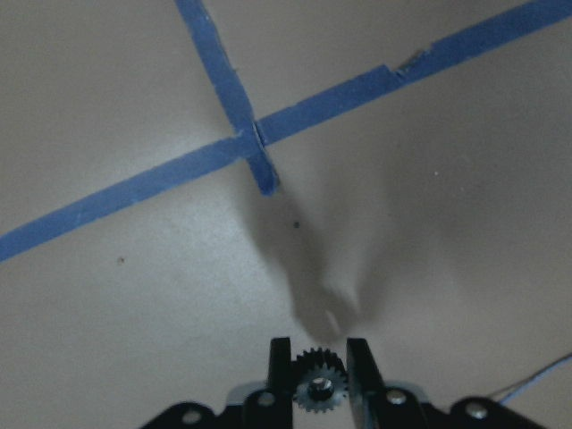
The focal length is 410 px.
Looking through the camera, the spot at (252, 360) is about seven inches away.
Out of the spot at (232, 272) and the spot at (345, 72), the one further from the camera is the spot at (232, 272).
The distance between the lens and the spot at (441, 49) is six inches.
